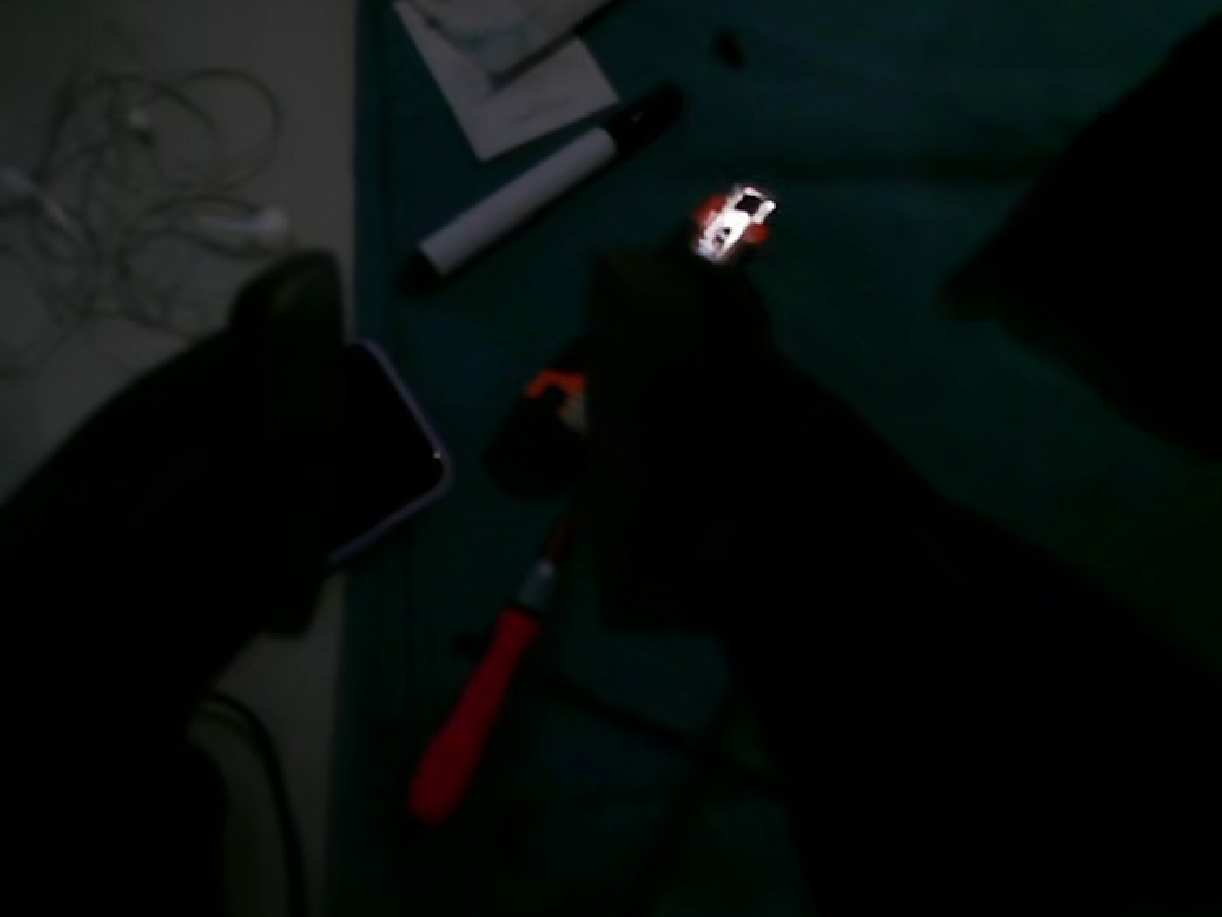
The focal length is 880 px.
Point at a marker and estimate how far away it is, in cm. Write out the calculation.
Location: (648, 116)
Edges: (410, 275), (680, 95)
Size in the image = √((680 − 410)² + (275 − 95)²) = 324 px
Physical size ≈ 14.4 cm
Distance = focal length × physical size / size in the image = 880 × 14.4 / 324 = 39.1 cm
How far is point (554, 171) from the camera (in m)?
0.371
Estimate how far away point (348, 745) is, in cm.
32.2
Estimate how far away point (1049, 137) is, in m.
0.393
